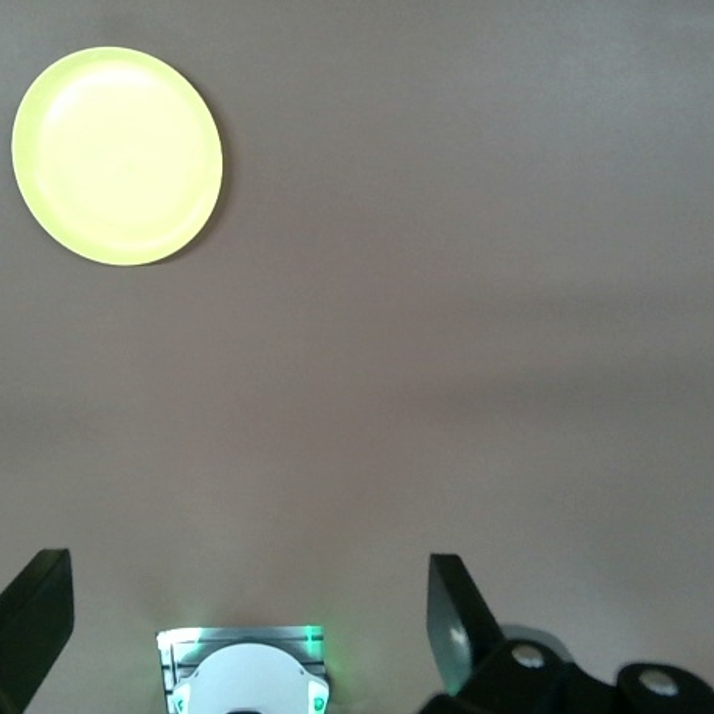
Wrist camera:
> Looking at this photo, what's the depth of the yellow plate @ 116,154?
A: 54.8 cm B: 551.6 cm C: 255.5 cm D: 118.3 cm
A: 54.8 cm
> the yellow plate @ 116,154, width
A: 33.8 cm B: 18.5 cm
B: 18.5 cm
